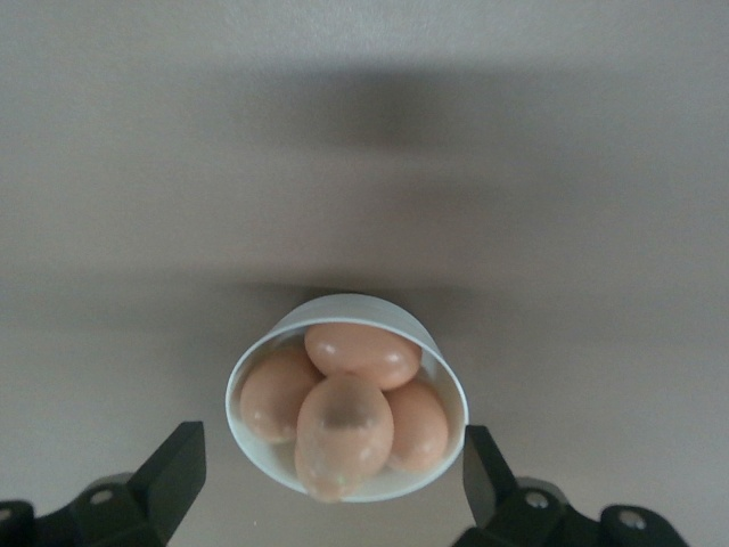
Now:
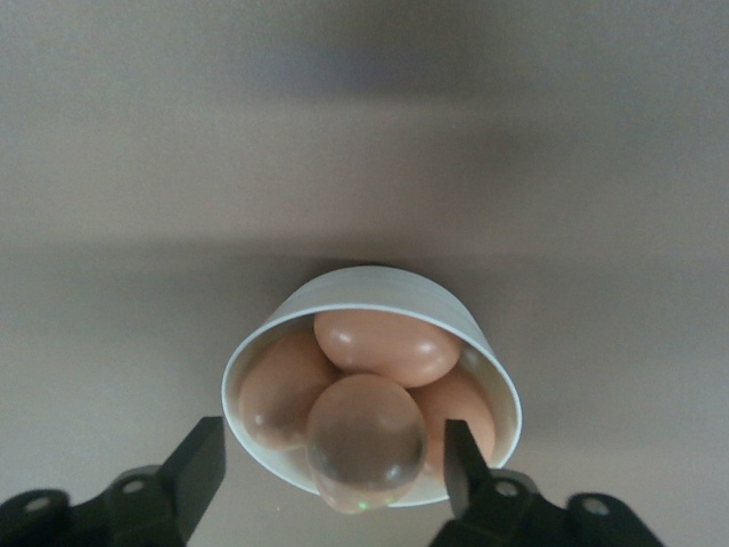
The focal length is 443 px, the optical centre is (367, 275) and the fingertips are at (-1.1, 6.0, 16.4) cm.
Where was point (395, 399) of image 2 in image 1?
[370, 394]
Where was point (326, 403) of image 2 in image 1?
[315, 397]
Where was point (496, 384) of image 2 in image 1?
[450, 392]
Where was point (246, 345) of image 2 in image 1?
[249, 354]
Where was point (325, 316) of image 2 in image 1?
[314, 329]
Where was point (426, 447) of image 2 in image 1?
[394, 440]
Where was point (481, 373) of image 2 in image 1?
[438, 382]
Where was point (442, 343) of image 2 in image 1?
[408, 354]
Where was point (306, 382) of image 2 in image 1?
[297, 384]
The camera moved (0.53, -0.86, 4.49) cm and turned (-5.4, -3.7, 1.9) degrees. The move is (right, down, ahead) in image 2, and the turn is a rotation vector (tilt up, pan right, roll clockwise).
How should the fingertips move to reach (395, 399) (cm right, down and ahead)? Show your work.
In image 1: (370, 394)
Lens distortion: small
With the camera's turn undone = (370, 394) rotated by (5.4, 3.7, -1.9) degrees = (402, 350)
Disparity in y = 350 - 399 = -49 px
Pixels from centre = 350 - 275 = 75 px
Depth = (focal length * move down - pixels from centre * move ahead) / disparity = (443 * (-0.86) - 75 * 4.49) / (-49) = (-380.98 - 336.75) / (-49) = -717.73 / (-49) = 14.6 cm
Right of the camera = (x - centre x) * depth / focal length = (395 - 367) * 14.6 / 443 = 0.9 cm
Down from the camera = (y - centre y) * depth / focal length = (399 - 275) * 14.6 / 443 = 4.1 cm
From the fingertips = (right, down, depth) - fingertips = (0.9, 4.1, 14.6) - (-1.1, 6.0, 16.4) = (2.0, -1.9, -1.8) cm
If I closed now, would that point be between the fingertips? no
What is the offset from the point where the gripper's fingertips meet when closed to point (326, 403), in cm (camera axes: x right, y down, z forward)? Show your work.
In image 1: (315, 397)
Lens distortion: small
With the camera's turn undone = (315, 397) rotated by (5.4, 3.7, -1.9) degrees = (348, 354)
Disparity in y = 354 - 403 = -49 px
Pixels from centre = 354 - 275 = 79 px
Depth = (focal length * move down - pixels from centre * move ahead) / disparity = (443 * (-0.86) - 79 * 4.49) / (-49) = (-380.98 - 354.71) / (-49) = -735.69 / (-49) = 15.0 cm
Right of the camera = (x - centre x) * depth / focal length = (326 - 367) * 15.0 / 443 = -1.4 cm
Down from the camera = (y - centre y) * depth / focal length = (403 - 275) * 15.0 / 443 = 4.3 cm
From the fingertips = (right, down, depth) - fingertips = (-1.4, 4.3, 15.0) - (-1.1, 6.0, 16.4) = (-0.3, -1.7, -1.4) cm
If I closed now, would that point be between the fingertips? maybe
